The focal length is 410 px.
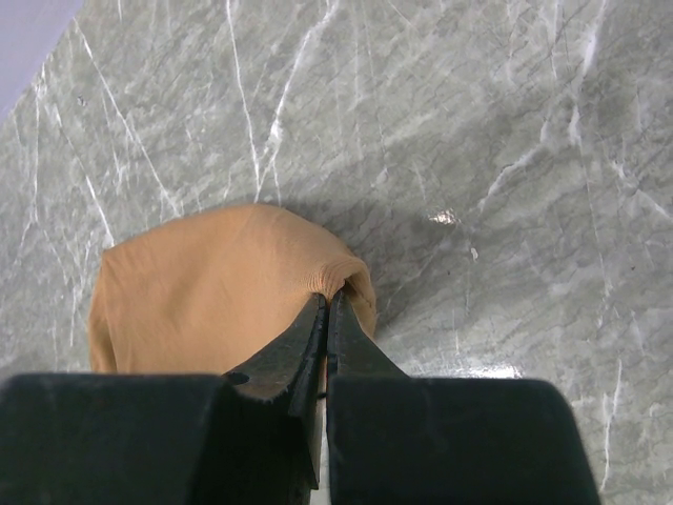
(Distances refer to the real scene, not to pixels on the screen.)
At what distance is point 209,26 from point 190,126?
0.293 feet

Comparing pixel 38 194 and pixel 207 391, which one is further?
pixel 38 194

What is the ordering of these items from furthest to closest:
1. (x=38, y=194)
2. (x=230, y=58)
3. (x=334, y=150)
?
1. (x=38, y=194)
2. (x=230, y=58)
3. (x=334, y=150)

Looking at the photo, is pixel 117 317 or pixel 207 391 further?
pixel 117 317

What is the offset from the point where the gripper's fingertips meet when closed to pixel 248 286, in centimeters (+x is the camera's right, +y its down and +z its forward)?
(-7.7, 1.2, 20.4)

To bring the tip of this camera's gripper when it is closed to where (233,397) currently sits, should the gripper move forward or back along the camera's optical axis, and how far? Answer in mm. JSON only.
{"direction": "back", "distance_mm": 110}

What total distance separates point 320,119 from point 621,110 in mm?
195

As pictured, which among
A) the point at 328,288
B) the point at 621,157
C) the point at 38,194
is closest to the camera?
the point at 328,288

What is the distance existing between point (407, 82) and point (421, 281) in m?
0.14

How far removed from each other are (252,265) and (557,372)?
23.4cm

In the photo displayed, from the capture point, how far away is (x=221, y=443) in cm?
3.6

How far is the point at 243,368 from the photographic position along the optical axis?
0.266 feet

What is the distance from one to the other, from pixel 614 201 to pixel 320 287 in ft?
0.59

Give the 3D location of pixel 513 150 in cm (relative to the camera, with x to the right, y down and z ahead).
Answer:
(10.2, -6.0, 24.9)

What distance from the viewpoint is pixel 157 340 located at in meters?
0.42

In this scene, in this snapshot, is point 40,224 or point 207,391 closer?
point 207,391

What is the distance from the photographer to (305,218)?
0.33 m

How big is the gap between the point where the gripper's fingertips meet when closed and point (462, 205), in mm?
151

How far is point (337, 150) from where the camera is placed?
0.31 meters

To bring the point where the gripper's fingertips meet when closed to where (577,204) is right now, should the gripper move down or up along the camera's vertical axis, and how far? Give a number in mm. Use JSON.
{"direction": "up", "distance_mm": 45}

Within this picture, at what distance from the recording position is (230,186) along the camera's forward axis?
36.9cm

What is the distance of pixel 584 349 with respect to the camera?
0.24 meters

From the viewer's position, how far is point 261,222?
0.33 m

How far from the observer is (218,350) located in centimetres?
38.4

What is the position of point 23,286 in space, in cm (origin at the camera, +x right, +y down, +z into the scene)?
(-46.9, 5.3, 59.6)

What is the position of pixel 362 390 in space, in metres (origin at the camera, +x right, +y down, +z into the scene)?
(0.001, 0.011, 0.033)

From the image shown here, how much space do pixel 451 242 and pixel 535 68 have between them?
0.374 ft
